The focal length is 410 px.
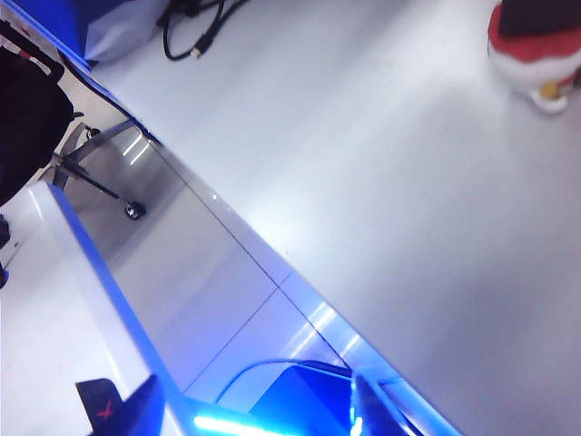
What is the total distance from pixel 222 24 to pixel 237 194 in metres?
0.211

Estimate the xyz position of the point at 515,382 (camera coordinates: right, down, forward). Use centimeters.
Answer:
(9.6, 7.3, 18.1)

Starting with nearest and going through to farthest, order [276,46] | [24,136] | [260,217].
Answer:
[260,217] → [276,46] → [24,136]

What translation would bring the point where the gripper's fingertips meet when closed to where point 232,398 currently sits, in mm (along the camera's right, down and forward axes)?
(-163, 459, 1038)

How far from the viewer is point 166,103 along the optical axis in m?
0.406

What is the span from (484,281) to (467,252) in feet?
0.054

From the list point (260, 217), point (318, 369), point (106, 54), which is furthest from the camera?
point (318, 369)

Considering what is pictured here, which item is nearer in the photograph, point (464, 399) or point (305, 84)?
point (464, 399)

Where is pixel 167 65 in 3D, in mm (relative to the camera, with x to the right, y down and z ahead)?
(-134, -158, 435)

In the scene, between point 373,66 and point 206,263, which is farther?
point 206,263

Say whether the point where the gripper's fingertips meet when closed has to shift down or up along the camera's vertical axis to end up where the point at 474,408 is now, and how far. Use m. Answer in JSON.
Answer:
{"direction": "down", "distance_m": 0.048}

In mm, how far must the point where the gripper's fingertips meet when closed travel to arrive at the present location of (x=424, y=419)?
134

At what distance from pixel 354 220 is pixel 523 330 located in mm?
105

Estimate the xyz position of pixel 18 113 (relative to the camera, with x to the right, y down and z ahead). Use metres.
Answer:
(-0.851, -0.318, 1.271)

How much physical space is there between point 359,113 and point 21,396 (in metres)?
0.340

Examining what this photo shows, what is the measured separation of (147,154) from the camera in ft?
5.871

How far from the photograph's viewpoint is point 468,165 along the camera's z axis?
23.3cm

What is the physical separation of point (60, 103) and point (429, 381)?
4.898ft

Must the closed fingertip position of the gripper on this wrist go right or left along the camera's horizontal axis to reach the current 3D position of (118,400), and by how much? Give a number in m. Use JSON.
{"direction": "left", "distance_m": 0.111}

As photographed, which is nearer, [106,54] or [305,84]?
[305,84]

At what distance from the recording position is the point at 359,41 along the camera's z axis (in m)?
0.316

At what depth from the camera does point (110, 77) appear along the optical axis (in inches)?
19.11

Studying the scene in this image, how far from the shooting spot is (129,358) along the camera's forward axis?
0.296 metres

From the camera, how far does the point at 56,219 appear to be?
1.368ft

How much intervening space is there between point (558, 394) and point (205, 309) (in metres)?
1.213

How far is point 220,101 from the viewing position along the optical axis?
366mm

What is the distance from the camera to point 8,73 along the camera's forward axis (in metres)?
1.292
